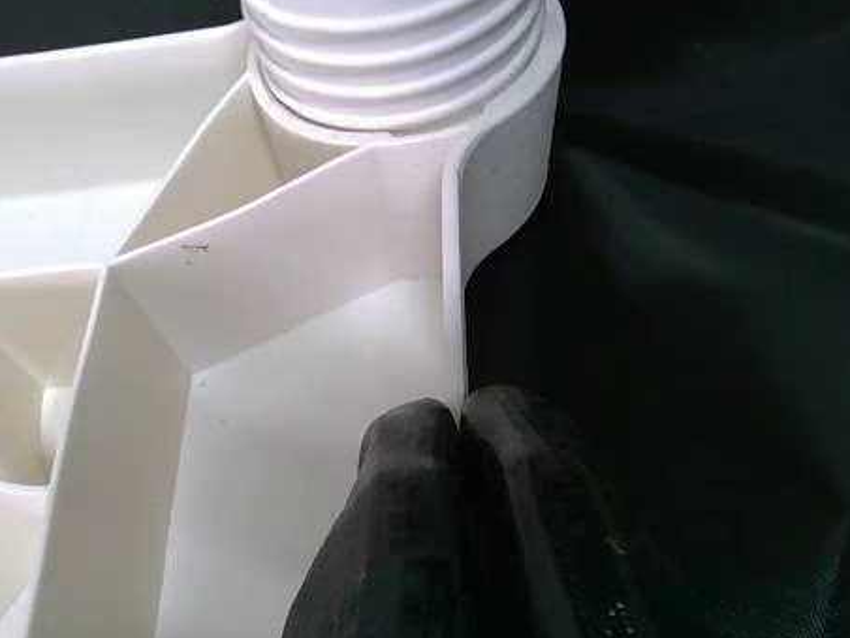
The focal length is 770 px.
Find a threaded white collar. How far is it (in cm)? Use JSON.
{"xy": [392, 34], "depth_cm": 11.7}
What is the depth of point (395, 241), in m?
0.156
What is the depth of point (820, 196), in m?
0.153
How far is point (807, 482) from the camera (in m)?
0.123
